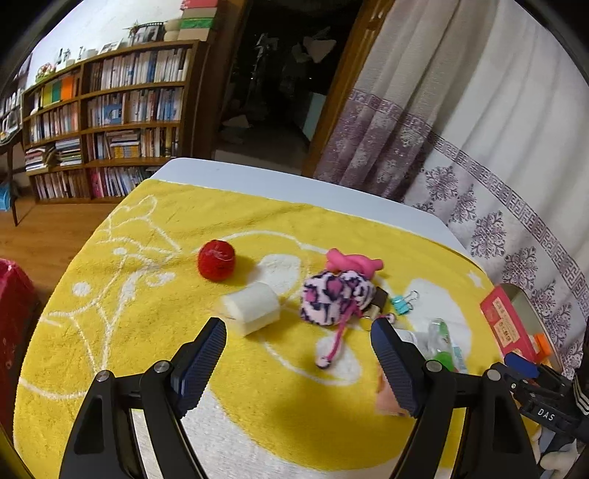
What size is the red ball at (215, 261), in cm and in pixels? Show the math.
Real span ≈ 4.0 cm
Endpoints: (215, 281), (217, 240)
Apparent span = √((217 − 215)² + (281 − 240)²) = 41 px
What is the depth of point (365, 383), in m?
0.18
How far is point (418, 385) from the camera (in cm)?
6.2
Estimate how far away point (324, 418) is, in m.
0.15
